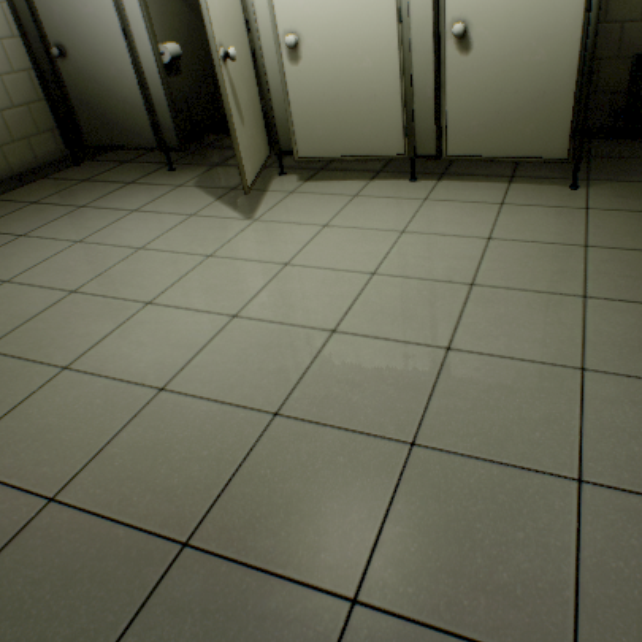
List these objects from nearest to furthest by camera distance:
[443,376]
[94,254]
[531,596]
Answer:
[531,596] < [443,376] < [94,254]

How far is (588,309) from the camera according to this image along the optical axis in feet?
6.71

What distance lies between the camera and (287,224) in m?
3.21

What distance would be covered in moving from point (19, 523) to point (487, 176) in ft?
10.5

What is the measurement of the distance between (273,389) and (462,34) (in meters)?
2.35

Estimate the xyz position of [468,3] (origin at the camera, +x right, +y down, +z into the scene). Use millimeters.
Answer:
(866, -1858, 2763)

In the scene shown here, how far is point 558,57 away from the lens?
2709 mm

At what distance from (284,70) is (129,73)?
148cm

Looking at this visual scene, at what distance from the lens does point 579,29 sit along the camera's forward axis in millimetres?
2587

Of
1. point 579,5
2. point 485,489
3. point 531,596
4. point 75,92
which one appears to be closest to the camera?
point 531,596

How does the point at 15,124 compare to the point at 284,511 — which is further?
the point at 15,124

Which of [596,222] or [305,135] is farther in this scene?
[305,135]

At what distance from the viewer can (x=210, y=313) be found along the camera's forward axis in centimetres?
247

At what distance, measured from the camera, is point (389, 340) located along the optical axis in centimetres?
209

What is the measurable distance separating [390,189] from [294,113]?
860 mm

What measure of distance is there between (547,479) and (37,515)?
1.51 meters

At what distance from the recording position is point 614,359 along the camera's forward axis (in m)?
1.78

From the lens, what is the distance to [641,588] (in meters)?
1.16

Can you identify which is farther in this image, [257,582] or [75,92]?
[75,92]

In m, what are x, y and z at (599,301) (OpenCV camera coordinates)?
(1.22, -0.08, 2.08)

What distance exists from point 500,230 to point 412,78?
1208 millimetres

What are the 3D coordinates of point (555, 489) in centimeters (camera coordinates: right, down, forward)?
(67, 48, 141)

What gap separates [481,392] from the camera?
1763 millimetres
